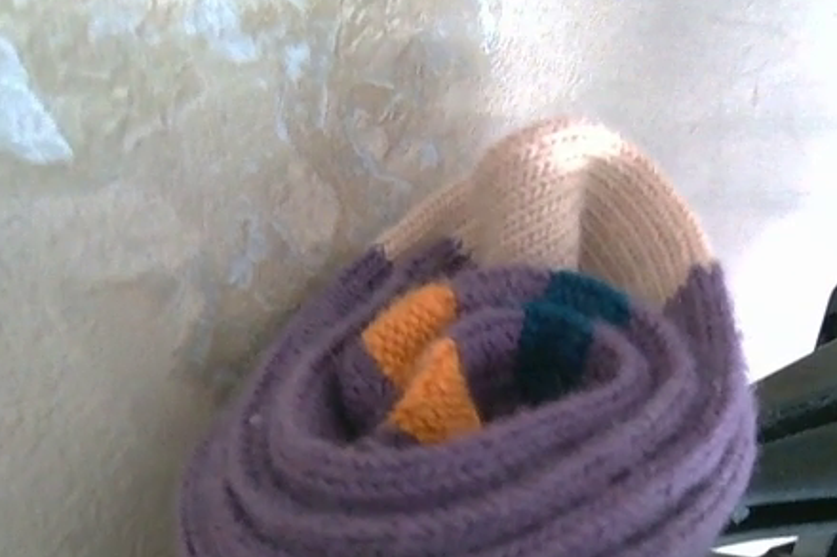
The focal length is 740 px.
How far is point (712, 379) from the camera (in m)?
0.077
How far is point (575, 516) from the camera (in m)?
0.065
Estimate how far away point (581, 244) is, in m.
0.092
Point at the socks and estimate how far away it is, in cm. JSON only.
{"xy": [474, 497], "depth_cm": 6.5}
